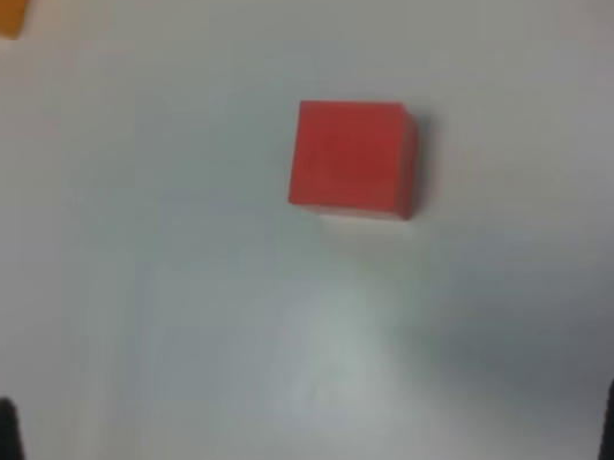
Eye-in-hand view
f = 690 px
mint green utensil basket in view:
No.
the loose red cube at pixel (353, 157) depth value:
10.3 inches.
